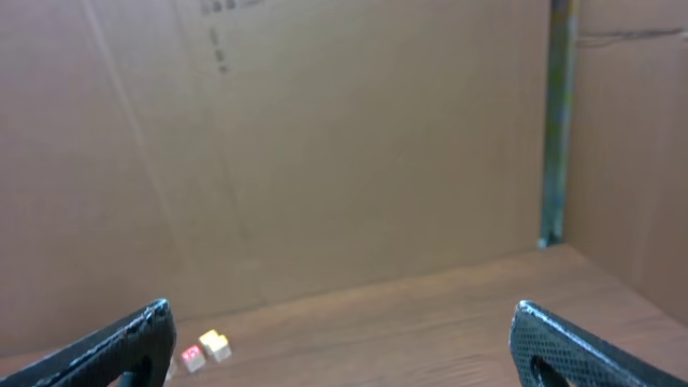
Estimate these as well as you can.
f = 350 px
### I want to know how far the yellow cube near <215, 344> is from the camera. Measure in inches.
26.8 inches

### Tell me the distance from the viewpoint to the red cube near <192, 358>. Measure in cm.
65.9 centimeters

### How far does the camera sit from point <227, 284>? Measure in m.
0.790 meters

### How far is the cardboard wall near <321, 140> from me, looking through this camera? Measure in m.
0.688 meters

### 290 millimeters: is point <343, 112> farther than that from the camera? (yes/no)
yes

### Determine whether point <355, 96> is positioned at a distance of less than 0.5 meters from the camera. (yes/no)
no

